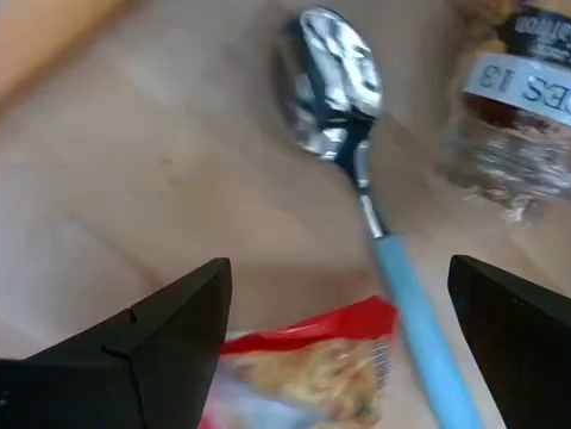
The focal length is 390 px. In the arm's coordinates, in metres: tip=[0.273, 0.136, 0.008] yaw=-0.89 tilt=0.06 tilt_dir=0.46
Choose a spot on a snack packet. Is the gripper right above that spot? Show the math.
Snack packet: pixel (315, 356)
Going straight down, the gripper lands at: (344, 252)
Offset right in the picture ≈ -0.010 m
Offset up in the picture ≈ -0.024 m
Picture right, in the arm's axes = (cos(yaw), sin(yaw)) = (cos(-0.89), sin(-0.89)) = (0.629, -0.777)
Picture up, in the arm's axes = (-sin(yaw), cos(yaw)) = (0.777, 0.629)
Move = offset right × picture right + offset up × picture up = -0.010 × (0.629, -0.777) + (-0.024) × (0.777, 0.629) = (-0.025, -0.007) m
New position = tip + move = (0.273, 0.136) + (-0.025, -0.007) = (0.248, 0.129) m
Distance to move = √((-0.025)² + (-0.007)²) = 0.026 m
Lined up (within 0.02 m)? 0.026 ≥ 0.02, so no
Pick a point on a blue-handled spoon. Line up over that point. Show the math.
Blue-handled spoon: pixel (350, 131)
Going straight down, the gripper lands at: (344, 252)
Offset right in the picture ≈ 0.000 m
Offset up in the picture ≈ 0.040 m
Picture right, in the arm's axes = (cos(yaw), sin(yaw)) = (cos(-0.89), sin(-0.89)) = (0.629, -0.777)
Picture up, in the arm's axes = (-sin(yaw), cos(yaw)) = (0.777, 0.629)
Move = offset right × picture right + offset up × picture up = 0.000 × (0.629, -0.777) + 0.040 × (0.777, 0.629) = (0.031, 0.025) m
New position = tip + move = (0.273, 0.136) + (0.031, 0.025) = (0.304, 0.161) m
Distance to move = √(0.031² + 0.025²) = 0.040 m
Lined up already (within 0.02 m)? 0.040 ≥ 0.02, so no
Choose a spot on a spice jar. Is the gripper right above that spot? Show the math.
Spice jar: pixel (541, 88)
Going straight down, the gripper lands at: (344, 252)
Offset right in the picture ≈ 0.038 m
Offset up in the picture ≈ 0.052 m
Picture right, in the arm's axes = (cos(yaw), sin(yaw)) = (cos(-0.89), sin(-0.89)) = (0.629, -0.777)
Picture up, in the arm's axes = (-sin(yaw), cos(yaw)) = (0.777, 0.629)
Move = offset right × picture right + offset up × picture up = 0.038 × (0.629, -0.777) + 0.052 × (0.777, 0.629) = (0.064, 0.003) m
New position = tip + move = (0.273, 0.136) + (0.064, 0.003) = (0.337, 0.139) m
Distance to move = √(0.064² + 0.003²) = 0.064 m
Lined up (within 0.02 m)? 0.064 ≥ 0.02, so no
